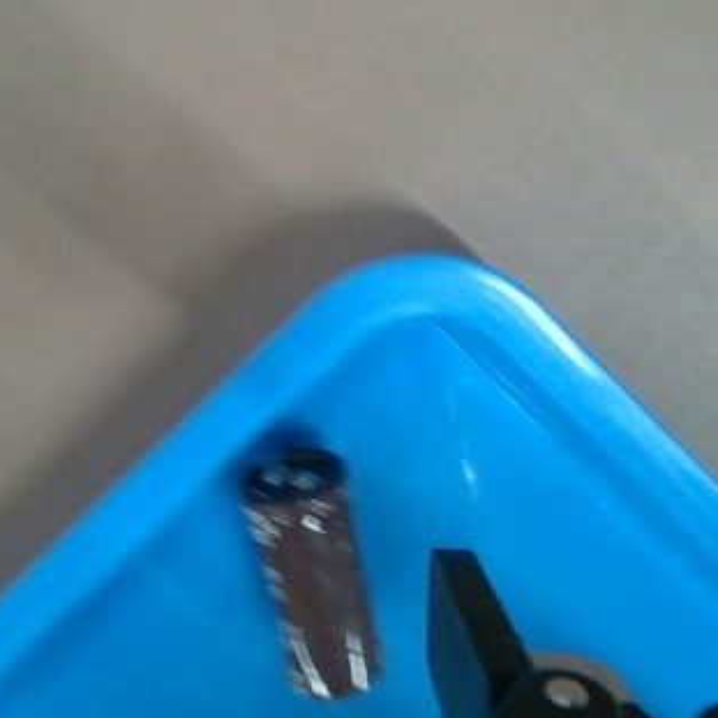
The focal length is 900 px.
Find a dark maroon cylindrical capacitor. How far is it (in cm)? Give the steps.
Pixel: (296, 504)
Opposite edges: (287, 454), (337, 698)
Size in the image = sqrt((337 - 287)^2 + (698 - 454)^2) = 249 px
True size ≈ 6.6 cm
Depth = focal length * true size / size in the image = 900 * 6.6 / 249 = 23.9 cm
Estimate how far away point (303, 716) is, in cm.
27.6
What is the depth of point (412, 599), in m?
0.263
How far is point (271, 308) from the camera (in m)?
0.241
